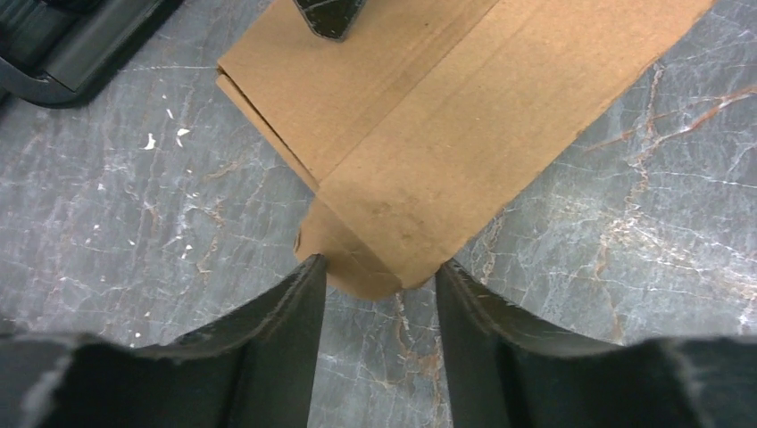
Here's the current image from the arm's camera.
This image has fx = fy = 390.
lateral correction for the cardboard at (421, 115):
right
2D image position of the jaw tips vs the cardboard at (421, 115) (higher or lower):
lower
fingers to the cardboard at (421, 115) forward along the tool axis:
1.4 inches
